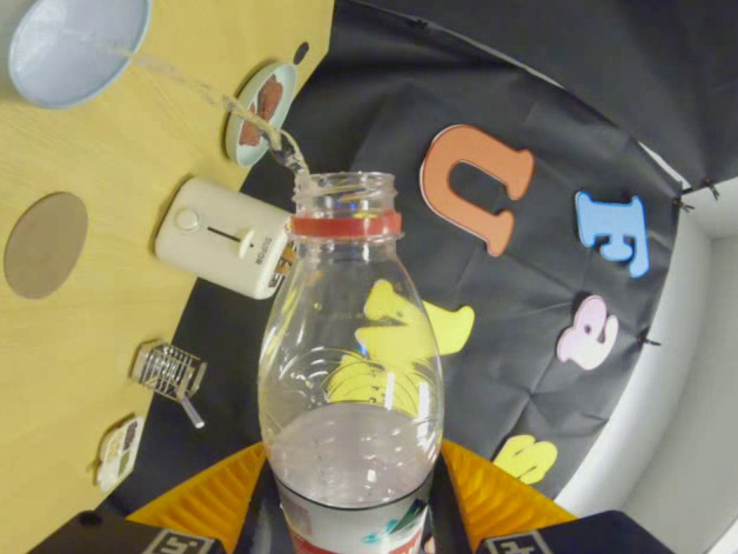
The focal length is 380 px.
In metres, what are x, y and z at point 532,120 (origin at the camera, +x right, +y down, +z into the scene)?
(0.475, -0.520, 0.959)

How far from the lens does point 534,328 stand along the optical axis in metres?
1.01

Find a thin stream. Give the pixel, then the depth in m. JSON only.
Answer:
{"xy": [199, 87], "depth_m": 0.369}

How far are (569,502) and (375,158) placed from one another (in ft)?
5.31

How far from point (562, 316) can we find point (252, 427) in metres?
0.92

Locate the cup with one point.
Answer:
(58, 34)

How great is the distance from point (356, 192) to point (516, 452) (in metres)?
1.22

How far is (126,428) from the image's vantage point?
20.38 inches

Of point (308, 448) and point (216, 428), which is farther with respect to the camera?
point (216, 428)

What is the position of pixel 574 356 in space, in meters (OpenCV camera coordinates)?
(0.644, 0.277, 1.063)

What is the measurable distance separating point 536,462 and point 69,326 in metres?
1.31

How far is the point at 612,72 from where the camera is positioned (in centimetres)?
80.0

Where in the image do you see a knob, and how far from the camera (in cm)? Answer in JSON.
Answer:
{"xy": [188, 219], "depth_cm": 42.4}

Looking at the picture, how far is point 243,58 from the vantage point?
1.399ft

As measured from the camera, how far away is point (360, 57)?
844mm

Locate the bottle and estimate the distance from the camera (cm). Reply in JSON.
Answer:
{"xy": [349, 375], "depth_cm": 9.8}

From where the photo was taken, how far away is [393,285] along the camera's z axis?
0.10 meters

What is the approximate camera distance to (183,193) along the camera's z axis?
1.431 feet

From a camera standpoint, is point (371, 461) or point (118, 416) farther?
point (118, 416)

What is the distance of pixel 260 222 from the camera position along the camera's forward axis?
449mm

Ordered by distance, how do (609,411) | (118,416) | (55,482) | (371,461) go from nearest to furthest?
(371,461) → (55,482) → (118,416) → (609,411)
